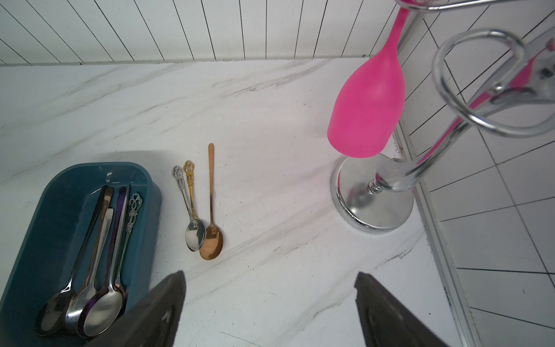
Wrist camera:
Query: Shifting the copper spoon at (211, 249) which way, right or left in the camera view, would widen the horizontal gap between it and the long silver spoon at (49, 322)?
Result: right
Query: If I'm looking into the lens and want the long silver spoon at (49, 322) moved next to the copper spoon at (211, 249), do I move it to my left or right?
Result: left
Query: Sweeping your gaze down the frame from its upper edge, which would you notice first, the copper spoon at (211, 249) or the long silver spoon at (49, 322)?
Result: the copper spoon
